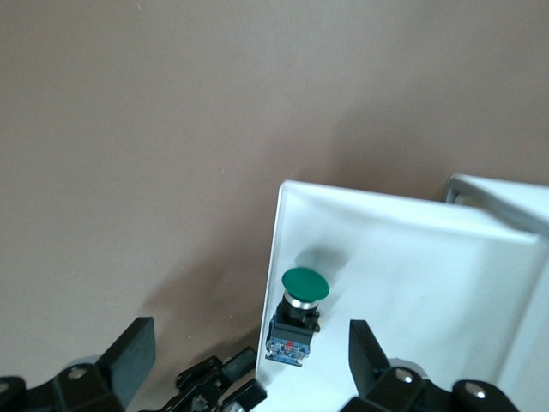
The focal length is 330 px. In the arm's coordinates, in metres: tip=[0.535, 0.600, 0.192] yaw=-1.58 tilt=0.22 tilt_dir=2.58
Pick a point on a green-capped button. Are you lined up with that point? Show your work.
Green-capped button: pixel (304, 283)
Where the gripper would land: (278, 237)
Offset right in the image ~ 0.022 m
Offset up in the image ~ -0.035 m
Image right, in the arm's axes = (cos(yaw), sin(yaw)) = (cos(-1.58), sin(-1.58)) = (-0.009, -1.000)
Image up, in the arm's axes = (-sin(yaw), cos(yaw)) = (1.000, -0.009)
Move = offset right * image right + offset up * image up = 0.022 * (-0.009, -1.000) + (-0.035) * (1.000, -0.009) = (-0.035, -0.022) m
Target = tip + move = (0.535, 0.600) + (-0.035, -0.022) = (0.500, 0.578) m
Length of the move = sqrt((-0.035)**2 + (-0.022)**2) = 0.041 m
Lined up (within 0.02 m)? 0.041 >= 0.02, so no
